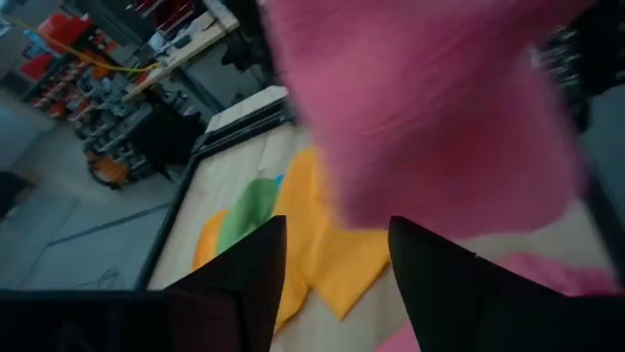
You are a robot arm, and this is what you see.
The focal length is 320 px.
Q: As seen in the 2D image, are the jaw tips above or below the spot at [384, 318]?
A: above
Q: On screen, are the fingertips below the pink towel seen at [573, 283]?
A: no
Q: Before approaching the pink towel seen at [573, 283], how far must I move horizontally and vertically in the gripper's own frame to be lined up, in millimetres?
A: right by 209, down by 119
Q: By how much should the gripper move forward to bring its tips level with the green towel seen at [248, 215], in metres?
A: 0.338
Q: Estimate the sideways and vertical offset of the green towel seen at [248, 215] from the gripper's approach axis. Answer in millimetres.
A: left by 113, down by 162
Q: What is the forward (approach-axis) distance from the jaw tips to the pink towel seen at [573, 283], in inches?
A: 4.9
